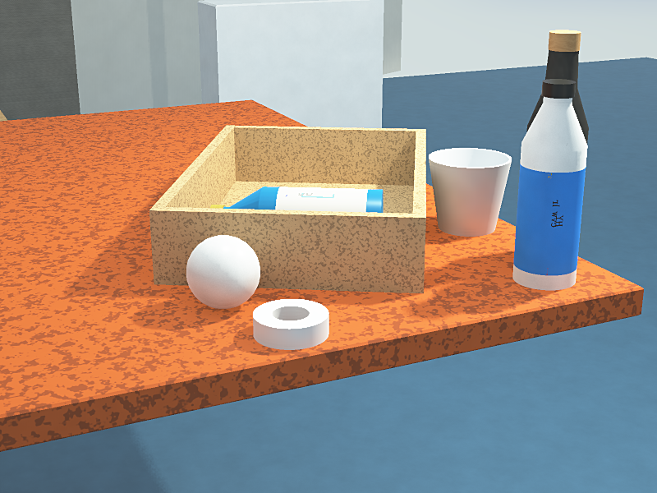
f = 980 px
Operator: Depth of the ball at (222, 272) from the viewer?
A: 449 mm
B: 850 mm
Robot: B
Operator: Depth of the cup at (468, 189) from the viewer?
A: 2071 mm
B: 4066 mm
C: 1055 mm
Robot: C
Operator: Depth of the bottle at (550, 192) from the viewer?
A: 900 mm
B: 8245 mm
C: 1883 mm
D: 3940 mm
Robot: A
